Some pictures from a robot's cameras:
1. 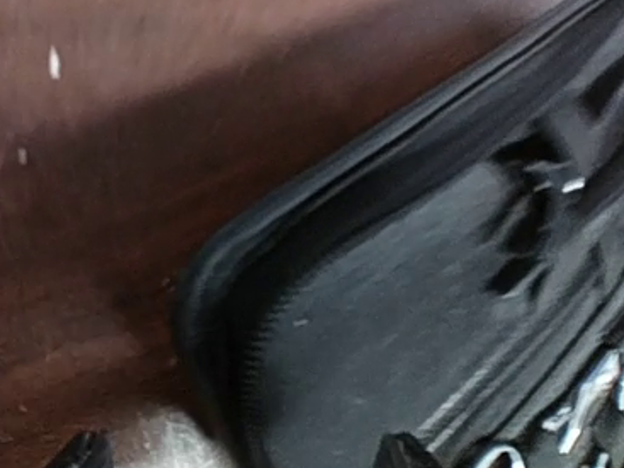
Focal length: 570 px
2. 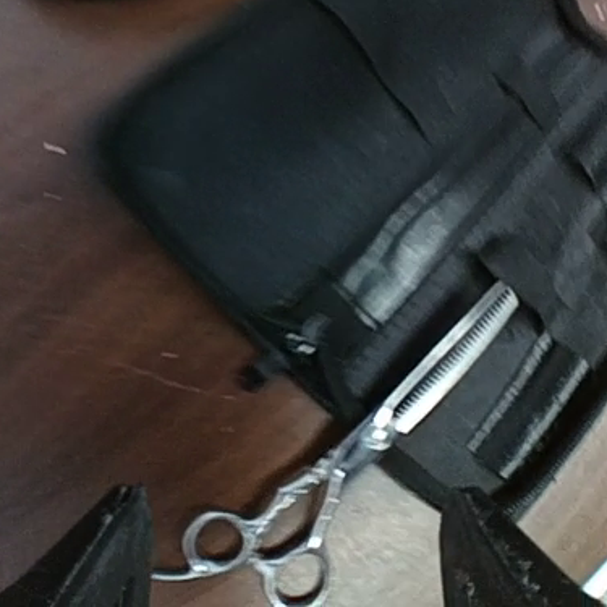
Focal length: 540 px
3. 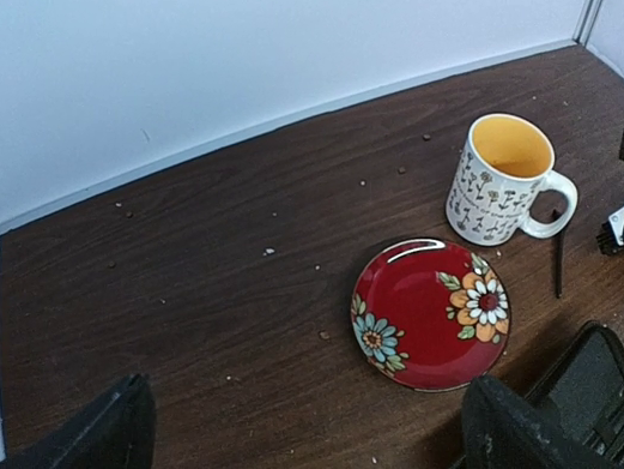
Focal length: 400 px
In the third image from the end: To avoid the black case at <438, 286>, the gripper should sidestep left.
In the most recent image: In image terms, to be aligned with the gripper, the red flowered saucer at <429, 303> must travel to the left.
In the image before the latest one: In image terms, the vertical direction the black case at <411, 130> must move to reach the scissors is down.
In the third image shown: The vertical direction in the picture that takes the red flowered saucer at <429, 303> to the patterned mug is up.
